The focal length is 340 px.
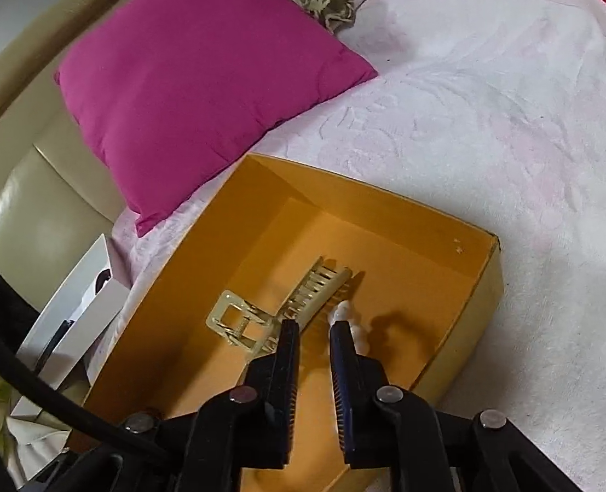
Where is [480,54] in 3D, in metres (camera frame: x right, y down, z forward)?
(0.220, -0.238, 0.326)

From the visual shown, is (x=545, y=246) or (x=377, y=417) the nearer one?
(x=377, y=417)

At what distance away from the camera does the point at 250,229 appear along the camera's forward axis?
0.281 meters

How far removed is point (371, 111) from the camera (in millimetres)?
340

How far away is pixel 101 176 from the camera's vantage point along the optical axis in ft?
1.522

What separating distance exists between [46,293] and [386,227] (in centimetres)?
57.7

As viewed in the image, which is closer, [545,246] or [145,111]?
[545,246]

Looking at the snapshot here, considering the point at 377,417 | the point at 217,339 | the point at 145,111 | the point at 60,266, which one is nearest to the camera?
the point at 377,417

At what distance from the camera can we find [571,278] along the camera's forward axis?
0.151 m

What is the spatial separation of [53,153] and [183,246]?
1.371ft

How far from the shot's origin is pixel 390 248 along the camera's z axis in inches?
8.43

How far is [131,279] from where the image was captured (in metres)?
0.394

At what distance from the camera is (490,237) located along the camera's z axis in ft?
0.391

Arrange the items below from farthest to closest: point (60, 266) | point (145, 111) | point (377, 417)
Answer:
point (60, 266), point (145, 111), point (377, 417)

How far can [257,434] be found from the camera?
72 millimetres

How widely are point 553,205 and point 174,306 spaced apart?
29.5 centimetres

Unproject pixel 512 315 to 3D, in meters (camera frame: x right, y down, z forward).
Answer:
(0.118, 0.040, 0.160)

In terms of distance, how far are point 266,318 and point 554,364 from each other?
16.9cm

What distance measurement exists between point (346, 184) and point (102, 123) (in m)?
0.373

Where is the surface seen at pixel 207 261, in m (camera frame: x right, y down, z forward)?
(-0.078, 0.012, 0.266)

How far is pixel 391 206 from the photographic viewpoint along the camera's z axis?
0.169m

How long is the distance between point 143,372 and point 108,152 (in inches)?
11.46

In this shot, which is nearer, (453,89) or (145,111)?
(453,89)
